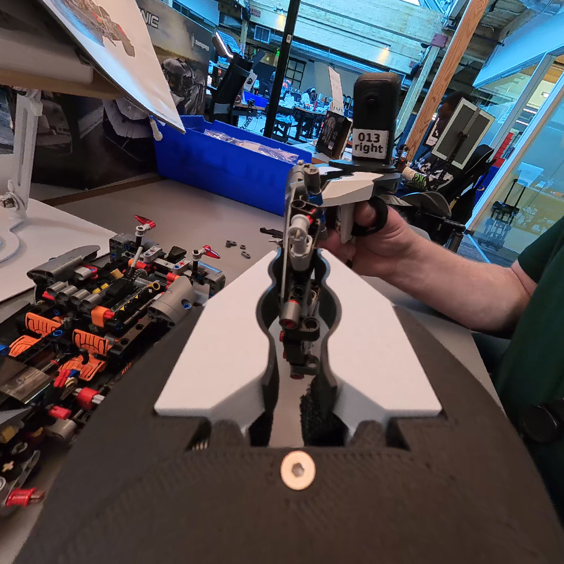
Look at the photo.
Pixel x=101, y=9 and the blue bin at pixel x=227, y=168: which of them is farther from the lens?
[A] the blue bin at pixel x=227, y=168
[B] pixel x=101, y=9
A
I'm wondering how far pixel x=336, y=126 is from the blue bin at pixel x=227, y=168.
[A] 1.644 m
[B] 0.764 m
A
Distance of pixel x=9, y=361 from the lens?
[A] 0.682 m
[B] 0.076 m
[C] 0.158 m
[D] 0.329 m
C
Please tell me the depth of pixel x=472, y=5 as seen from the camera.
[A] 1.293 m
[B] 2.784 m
B
